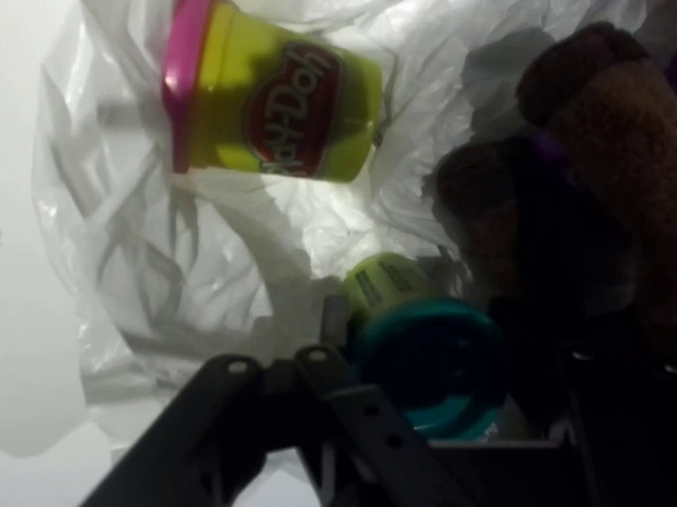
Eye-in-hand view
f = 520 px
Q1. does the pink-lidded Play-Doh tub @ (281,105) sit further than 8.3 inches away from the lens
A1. No.

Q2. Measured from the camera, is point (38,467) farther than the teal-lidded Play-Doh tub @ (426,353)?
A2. Yes.

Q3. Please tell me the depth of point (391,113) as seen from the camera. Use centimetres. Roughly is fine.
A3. Looks like 17 centimetres.

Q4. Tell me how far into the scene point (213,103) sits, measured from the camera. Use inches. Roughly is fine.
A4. Its depth is about 5 inches.

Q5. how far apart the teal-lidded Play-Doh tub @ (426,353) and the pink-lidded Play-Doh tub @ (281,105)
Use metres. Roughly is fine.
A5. ~0.08 metres

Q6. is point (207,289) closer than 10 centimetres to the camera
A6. No.

